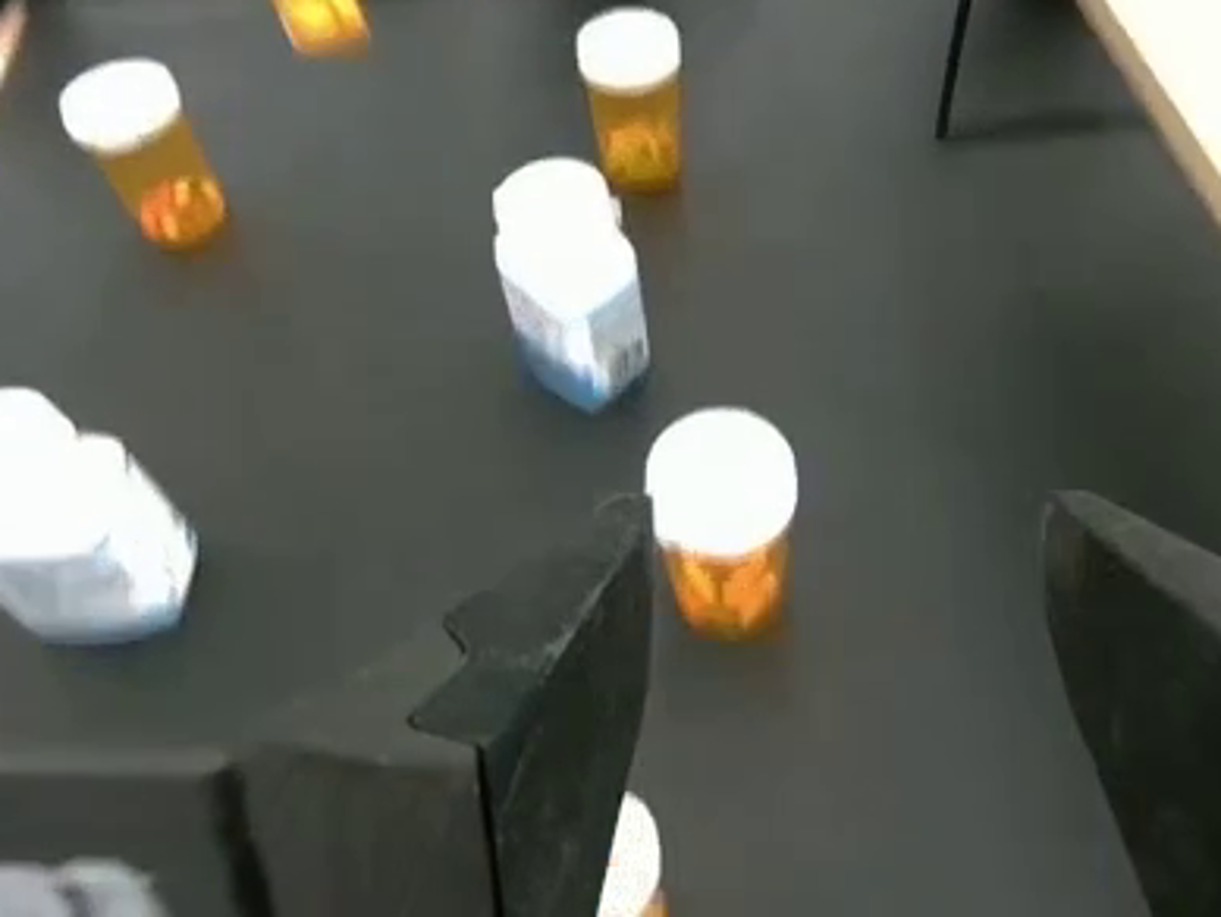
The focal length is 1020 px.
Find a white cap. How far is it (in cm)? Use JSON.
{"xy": [720, 460], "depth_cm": 30.5}
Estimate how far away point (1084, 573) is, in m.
0.094
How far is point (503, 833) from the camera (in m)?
0.060
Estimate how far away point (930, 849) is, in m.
0.296
